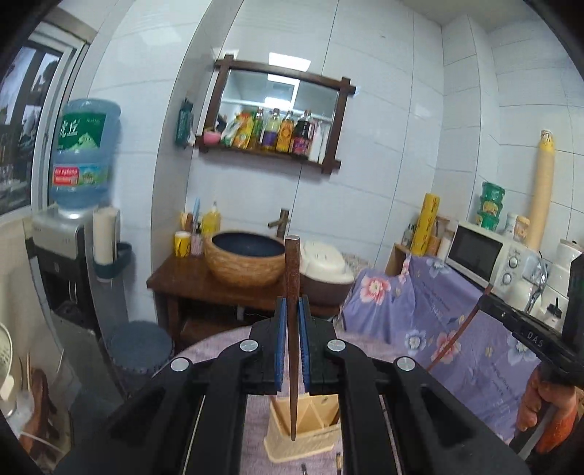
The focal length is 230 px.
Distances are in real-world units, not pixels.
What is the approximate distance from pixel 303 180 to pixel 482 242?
0.976 m

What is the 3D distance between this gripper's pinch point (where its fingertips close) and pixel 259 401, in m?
0.416

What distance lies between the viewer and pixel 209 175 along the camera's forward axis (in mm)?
1092

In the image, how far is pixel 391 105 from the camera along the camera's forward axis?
1.069 meters

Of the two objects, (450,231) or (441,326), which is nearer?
(441,326)

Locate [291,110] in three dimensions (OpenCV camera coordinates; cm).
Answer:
(-0.8, -71.9, 103.9)

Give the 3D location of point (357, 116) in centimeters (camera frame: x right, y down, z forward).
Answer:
(37.0, -73.0, 108.1)

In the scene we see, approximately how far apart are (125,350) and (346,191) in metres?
1.346

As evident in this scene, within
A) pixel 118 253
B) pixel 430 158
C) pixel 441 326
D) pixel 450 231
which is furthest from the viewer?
pixel 430 158

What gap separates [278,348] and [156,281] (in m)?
0.863

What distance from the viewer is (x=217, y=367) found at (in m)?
0.065

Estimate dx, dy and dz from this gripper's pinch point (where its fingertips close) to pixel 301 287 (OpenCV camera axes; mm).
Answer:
(33, 125, 713)

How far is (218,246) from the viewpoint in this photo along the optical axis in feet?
3.254

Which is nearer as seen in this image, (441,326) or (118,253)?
(118,253)

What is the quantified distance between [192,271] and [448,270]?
1.192 metres

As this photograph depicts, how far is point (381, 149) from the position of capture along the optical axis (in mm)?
1158

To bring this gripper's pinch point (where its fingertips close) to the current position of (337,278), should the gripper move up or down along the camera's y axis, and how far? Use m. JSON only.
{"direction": "down", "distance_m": 0.088}

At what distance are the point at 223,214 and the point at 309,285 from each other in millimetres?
637

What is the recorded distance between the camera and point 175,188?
92.6cm

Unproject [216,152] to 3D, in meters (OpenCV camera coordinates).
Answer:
(-0.397, -0.489, 1.059)

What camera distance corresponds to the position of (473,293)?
70.3cm

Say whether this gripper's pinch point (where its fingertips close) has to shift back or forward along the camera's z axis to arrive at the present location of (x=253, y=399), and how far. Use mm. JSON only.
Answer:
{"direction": "forward", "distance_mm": 272}

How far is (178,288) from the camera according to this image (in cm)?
76.6

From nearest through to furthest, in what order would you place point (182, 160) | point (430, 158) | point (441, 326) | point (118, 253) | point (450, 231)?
point (118, 253) → point (441, 326) → point (182, 160) → point (450, 231) → point (430, 158)

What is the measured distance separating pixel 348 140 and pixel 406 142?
1.320 feet

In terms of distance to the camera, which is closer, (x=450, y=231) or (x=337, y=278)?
(x=337, y=278)

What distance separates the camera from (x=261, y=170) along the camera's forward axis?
44.17 inches
